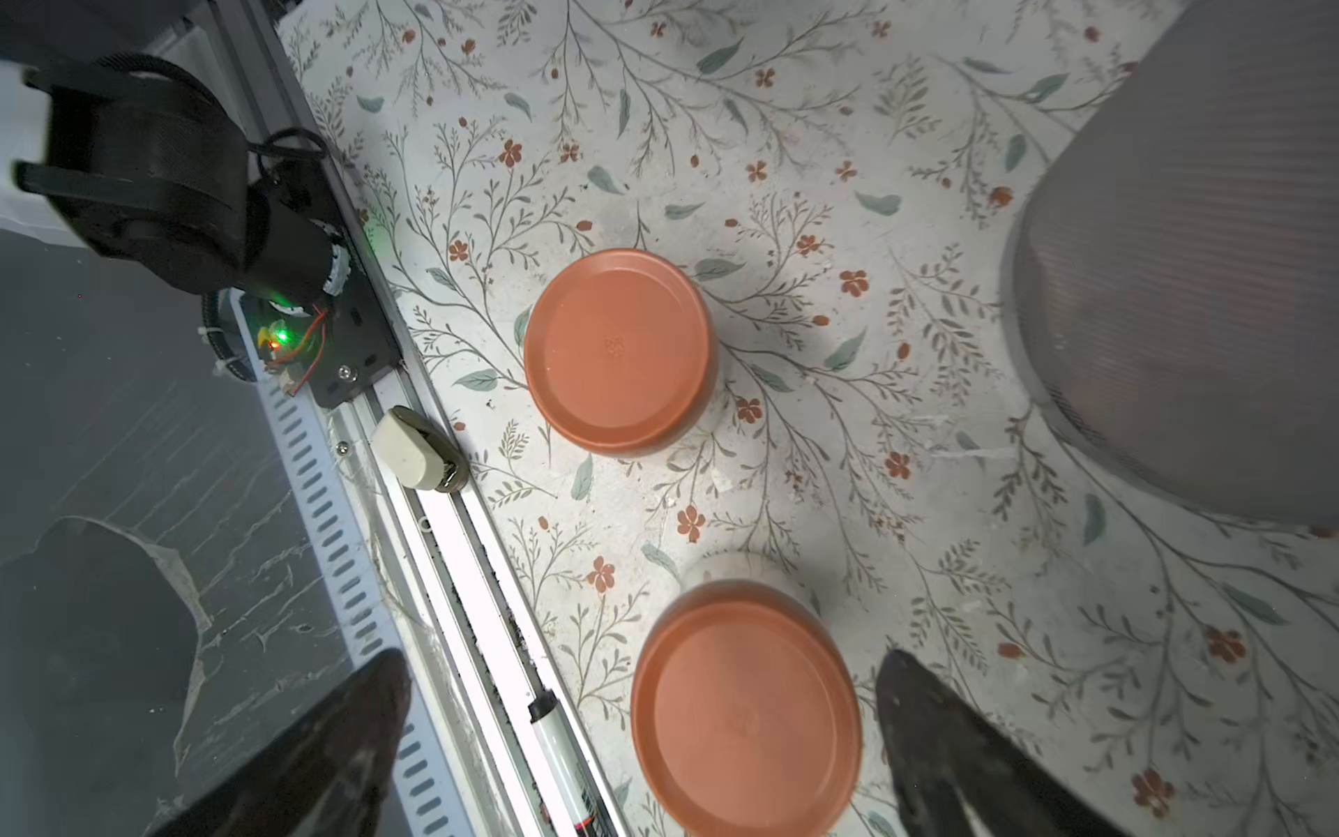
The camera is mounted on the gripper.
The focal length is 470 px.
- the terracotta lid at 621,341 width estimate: 8.2 cm
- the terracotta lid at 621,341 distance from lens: 19.5 cm
